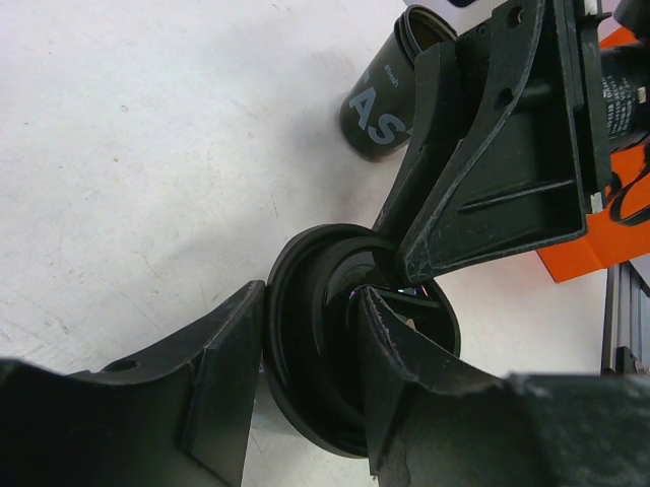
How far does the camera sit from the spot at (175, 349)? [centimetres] 8.4 cm
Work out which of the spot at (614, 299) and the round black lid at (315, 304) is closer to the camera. the round black lid at (315, 304)
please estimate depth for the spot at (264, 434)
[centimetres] 21.0 cm
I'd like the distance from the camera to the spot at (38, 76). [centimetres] 21.0 cm
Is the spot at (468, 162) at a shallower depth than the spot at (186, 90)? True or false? true
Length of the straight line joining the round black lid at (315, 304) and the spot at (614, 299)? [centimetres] 61.0 cm
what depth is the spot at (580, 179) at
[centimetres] 15.6 cm
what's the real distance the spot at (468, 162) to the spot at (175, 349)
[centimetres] 12.5 cm
